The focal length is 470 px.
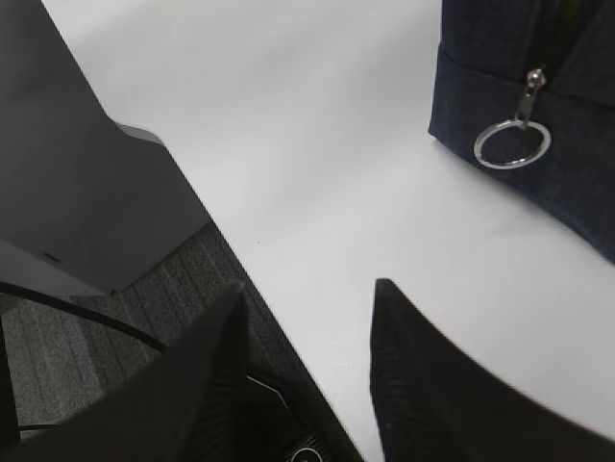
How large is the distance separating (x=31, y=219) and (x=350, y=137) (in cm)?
77.4

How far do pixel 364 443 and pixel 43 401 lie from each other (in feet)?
3.71

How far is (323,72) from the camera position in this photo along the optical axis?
0.35 m

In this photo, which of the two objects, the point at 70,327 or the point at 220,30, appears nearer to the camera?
the point at 220,30

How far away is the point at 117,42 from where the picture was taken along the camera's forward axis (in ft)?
1.47

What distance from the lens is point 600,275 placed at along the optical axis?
23.8 centimetres

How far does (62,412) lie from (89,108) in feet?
2.33

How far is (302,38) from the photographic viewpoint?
14.93 inches

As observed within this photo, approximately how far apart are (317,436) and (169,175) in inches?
23.76

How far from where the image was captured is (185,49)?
412 mm

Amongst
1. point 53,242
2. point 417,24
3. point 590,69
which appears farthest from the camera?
point 53,242

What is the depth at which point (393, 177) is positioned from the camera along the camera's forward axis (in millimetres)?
291

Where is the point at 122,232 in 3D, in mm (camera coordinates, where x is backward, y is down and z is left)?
(-1034, 41, 408)

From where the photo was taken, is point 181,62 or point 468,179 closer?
point 468,179

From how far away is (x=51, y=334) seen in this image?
1185 millimetres

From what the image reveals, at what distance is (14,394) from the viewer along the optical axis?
1133 millimetres

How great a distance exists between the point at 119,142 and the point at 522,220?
31.00 inches

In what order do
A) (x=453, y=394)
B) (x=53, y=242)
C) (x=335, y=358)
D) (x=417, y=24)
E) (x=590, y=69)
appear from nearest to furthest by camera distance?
(x=453, y=394)
(x=590, y=69)
(x=335, y=358)
(x=417, y=24)
(x=53, y=242)

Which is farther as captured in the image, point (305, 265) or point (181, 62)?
point (181, 62)

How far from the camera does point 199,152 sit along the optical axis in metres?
0.35

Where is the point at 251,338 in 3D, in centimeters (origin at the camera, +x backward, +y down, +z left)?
(-107.4, 28.4, 13.3)

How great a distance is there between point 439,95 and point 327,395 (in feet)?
0.55

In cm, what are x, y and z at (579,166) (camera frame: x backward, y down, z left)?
(-20.6, -2.0, -11.7)
